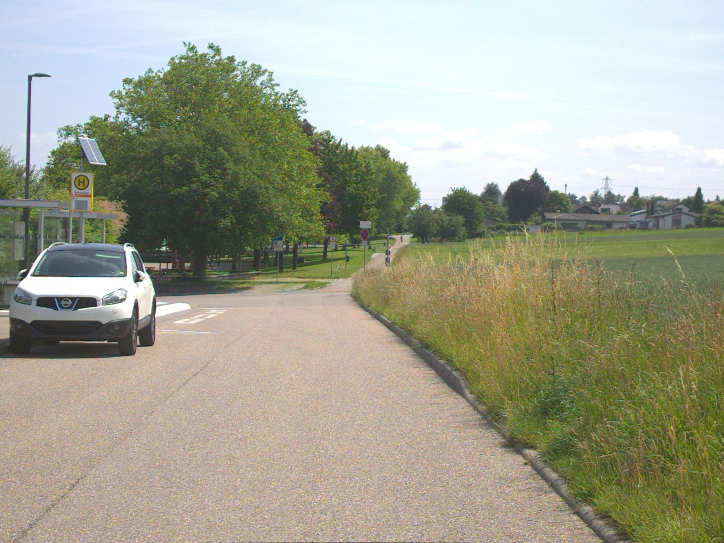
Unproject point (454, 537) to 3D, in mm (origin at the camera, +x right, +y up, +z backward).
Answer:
(476, -1372, -8050)

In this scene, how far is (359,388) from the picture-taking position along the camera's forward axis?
55.5 feet

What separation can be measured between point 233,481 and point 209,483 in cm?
16

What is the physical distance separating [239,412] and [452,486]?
470 cm

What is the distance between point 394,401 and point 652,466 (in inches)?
289

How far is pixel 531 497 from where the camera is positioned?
31.0ft

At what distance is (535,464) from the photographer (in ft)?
35.4

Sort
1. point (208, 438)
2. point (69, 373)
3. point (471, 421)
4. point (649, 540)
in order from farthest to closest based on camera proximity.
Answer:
point (69, 373), point (471, 421), point (208, 438), point (649, 540)

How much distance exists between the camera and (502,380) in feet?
44.7

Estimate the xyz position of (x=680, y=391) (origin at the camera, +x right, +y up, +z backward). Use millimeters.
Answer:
(1908, -716, -9315)

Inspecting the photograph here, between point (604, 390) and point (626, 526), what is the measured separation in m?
2.37

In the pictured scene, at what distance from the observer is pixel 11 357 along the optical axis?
69.8 ft

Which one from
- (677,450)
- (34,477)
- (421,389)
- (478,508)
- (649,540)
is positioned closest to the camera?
(649,540)

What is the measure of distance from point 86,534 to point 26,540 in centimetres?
39

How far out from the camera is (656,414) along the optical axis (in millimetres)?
9215

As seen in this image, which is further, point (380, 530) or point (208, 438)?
point (208, 438)

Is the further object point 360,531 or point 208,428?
point 208,428

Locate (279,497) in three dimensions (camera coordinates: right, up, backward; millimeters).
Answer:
(-496, -1358, -9352)

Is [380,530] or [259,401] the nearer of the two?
[380,530]

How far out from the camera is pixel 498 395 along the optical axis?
45.8 ft

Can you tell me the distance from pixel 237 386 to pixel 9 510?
317 inches

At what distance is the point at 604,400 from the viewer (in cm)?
1014

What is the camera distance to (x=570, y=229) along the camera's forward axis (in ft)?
51.3
